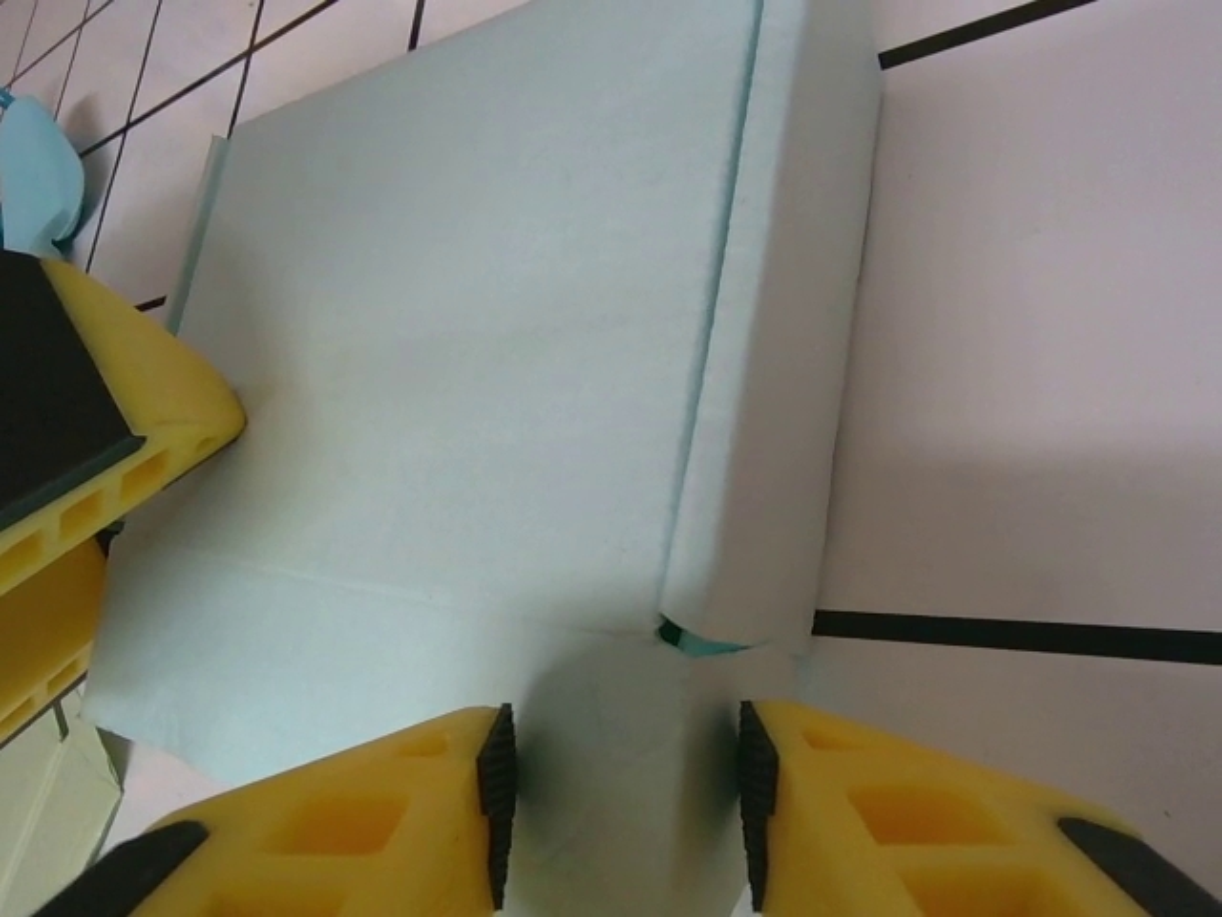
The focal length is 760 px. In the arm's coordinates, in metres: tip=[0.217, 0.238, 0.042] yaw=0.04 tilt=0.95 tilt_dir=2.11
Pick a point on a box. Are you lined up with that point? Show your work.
Box: pixel (480, 344)
Going straight down, the gripper lands at: (627, 745)
Offset right in the picture: about -0.021 m
Offset up in the picture: about 0.059 m
Picture right, in the arm's axes = (cos(yaw), sin(yaw)) = (cos(0.04), sin(0.04)) = (0.999, 0.040)
Picture up, in the arm's axes = (-sin(yaw), cos(yaw)) = (-0.040, 0.999)
Move = offset right * picture right + offset up * picture up = -0.021 * (0.999, 0.040) + 0.059 * (-0.040, 0.999) = (-0.023, 0.058) m
New position = tip + move = (0.217, 0.238) + (-0.023, 0.058) = (0.194, 0.296) m
Distance to move = sqrt((-0.023)^2 + 0.058^2) = 0.062 m
Lined up (within 0.02 m)? 0.062 >= 0.02, so no
